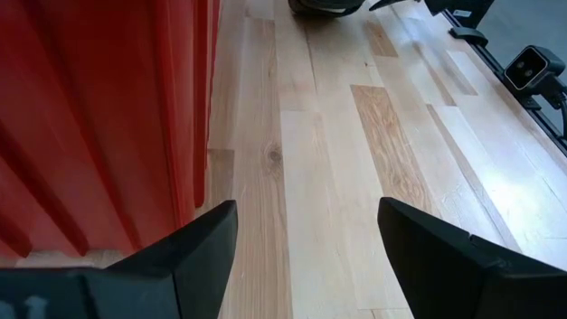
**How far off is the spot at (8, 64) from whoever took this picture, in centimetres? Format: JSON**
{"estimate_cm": 9.0}

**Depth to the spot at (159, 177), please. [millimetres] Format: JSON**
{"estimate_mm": 135}

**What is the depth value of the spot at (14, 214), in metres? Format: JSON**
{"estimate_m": 0.152}

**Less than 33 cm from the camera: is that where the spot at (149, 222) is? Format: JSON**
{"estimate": true}

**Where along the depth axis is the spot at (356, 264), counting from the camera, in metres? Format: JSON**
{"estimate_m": 0.213}

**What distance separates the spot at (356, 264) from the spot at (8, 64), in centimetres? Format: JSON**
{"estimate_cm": 21.3}

